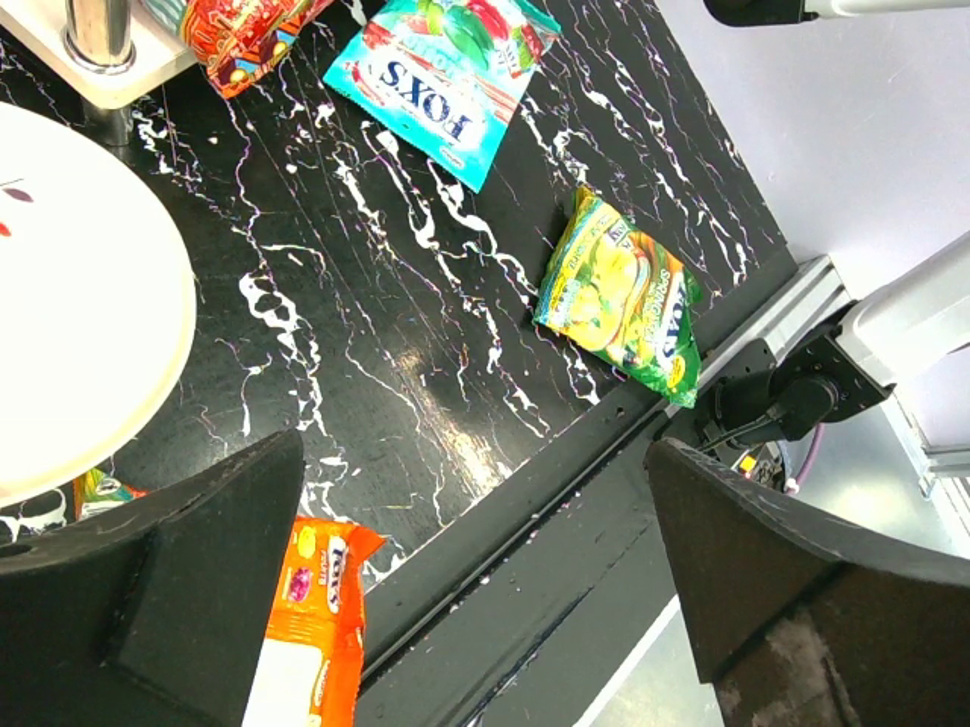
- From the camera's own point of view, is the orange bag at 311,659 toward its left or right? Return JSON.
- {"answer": "left"}
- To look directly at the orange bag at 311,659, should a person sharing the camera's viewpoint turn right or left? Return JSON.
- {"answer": "left"}
